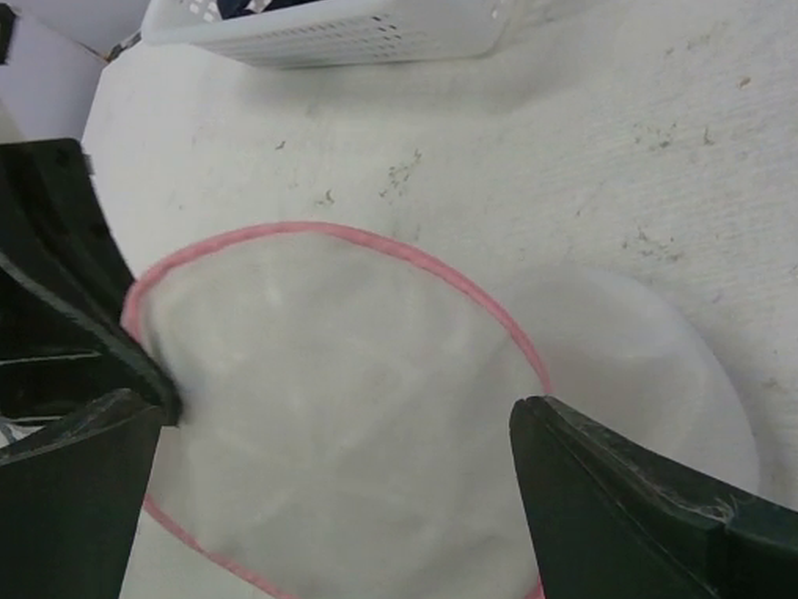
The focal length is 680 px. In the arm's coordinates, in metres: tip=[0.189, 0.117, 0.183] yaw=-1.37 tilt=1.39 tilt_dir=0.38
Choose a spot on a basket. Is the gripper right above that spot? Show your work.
Basket: at (434, 14)
Spot straight below the gripper: (656, 506)
Error right in the picture ≈ -0.043 m
Error up in the picture ≈ 0.258 m
Picture right, in the arm's axes = (cos(yaw), sin(yaw)) = (cos(-1.37), sin(-1.37)) = (0.199, -0.980)
Picture up, in the arm's axes = (-sin(yaw), cos(yaw)) = (0.980, 0.199)
Move = error right * picture right + error up * picture up = -0.043 * (0.199, -0.980) + 0.258 * (0.980, 0.199) = (0.244, 0.093) m
Goal = tip + move = (0.189, 0.117) + (0.244, 0.093) = (0.433, 0.210) m
Length of the move = sqrt(0.244^2 + 0.093^2) = 0.261 m
Lined up (within 0.02 m)? 0.261 >= 0.02, so no
